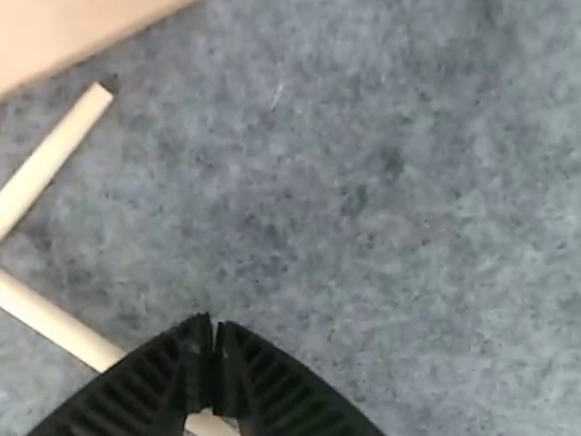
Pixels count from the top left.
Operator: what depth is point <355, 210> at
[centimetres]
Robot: Around 12.9 centimetres.
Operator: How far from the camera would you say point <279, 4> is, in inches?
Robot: I'd estimate 4.7 inches.
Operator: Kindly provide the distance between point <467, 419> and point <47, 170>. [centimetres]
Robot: I'd say 10.7 centimetres.
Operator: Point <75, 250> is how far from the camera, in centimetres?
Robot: It's 12.0 centimetres away.
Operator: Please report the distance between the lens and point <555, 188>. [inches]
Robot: The camera is 5.3 inches from point <555, 188>.
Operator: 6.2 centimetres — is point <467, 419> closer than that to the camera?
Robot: No
